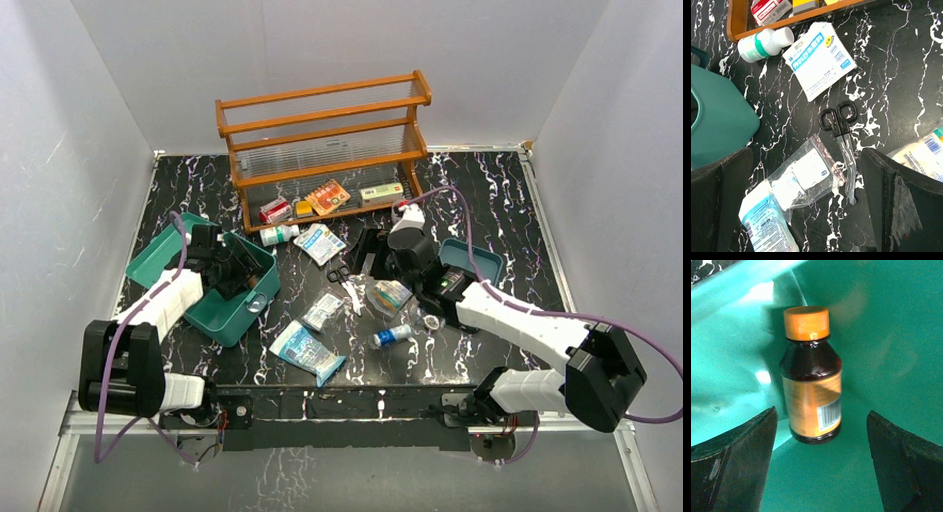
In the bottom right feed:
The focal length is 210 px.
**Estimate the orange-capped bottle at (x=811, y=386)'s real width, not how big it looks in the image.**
4.2 cm

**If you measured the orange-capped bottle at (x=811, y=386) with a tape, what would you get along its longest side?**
9.9 cm

